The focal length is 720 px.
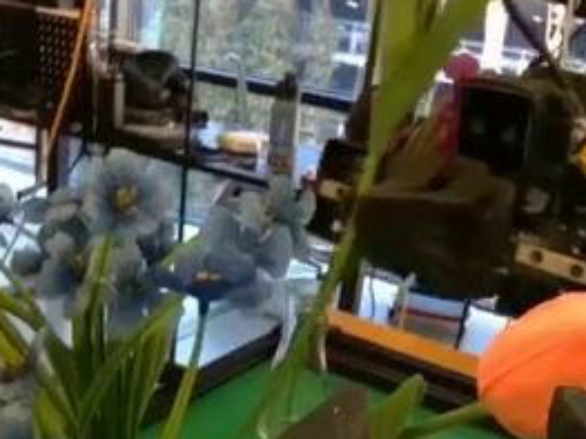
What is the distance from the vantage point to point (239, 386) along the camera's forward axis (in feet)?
2.406

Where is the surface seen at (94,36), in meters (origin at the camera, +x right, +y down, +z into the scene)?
(-0.620, -0.577, 2.500)

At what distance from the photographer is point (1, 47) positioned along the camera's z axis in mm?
2630

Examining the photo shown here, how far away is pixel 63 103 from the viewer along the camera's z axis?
248.7 cm

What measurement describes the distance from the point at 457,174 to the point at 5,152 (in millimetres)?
4336

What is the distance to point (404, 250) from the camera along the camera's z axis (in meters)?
0.325

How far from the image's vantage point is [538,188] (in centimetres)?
35.5

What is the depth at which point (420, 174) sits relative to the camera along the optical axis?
0.366 meters

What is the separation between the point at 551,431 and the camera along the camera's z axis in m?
0.095

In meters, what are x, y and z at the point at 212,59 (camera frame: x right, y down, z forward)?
(-0.413, -0.863, 4.157)

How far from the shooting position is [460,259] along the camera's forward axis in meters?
0.326

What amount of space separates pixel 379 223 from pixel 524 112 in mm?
101

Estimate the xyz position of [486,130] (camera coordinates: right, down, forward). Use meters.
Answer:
(0.100, -0.045, 0.367)

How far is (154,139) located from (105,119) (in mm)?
198

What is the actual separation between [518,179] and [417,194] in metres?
0.068

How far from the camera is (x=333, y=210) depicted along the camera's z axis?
371 millimetres
